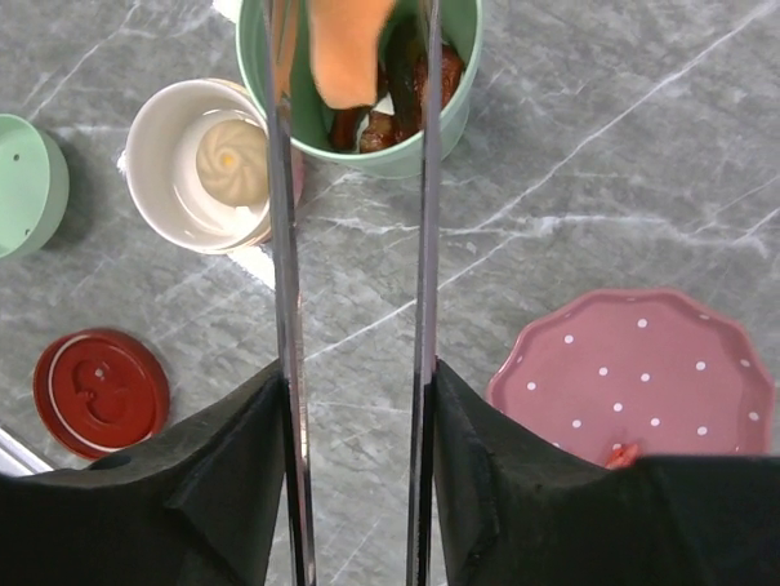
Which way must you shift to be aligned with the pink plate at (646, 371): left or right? right
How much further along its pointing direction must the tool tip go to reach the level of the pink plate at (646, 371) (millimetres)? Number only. 118
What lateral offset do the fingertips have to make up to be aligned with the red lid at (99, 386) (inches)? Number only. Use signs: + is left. 9.3
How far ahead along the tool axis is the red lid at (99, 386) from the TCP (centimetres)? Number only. 14.3
